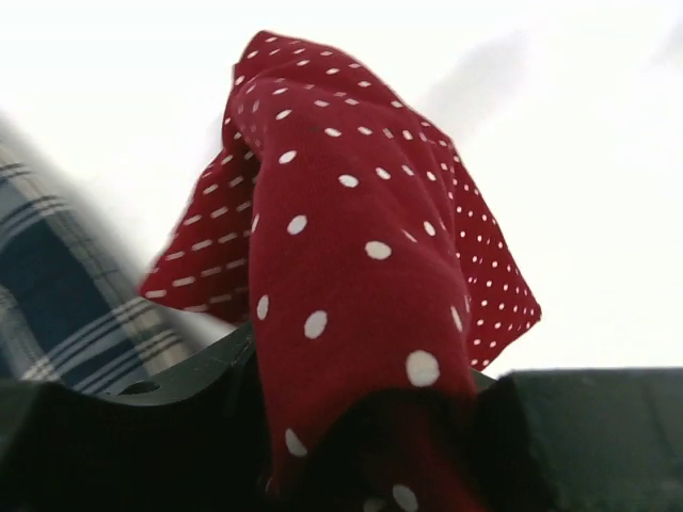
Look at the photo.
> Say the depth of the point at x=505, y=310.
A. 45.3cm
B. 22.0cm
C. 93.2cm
B. 22.0cm
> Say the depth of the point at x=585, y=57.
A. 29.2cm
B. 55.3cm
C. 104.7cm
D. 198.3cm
A. 29.2cm
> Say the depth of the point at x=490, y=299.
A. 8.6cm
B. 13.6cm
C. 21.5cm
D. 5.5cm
C. 21.5cm
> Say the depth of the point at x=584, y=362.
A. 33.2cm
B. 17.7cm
A. 33.2cm
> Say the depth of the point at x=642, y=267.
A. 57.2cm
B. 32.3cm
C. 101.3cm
B. 32.3cm
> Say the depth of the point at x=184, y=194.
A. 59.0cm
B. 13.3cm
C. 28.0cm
C. 28.0cm
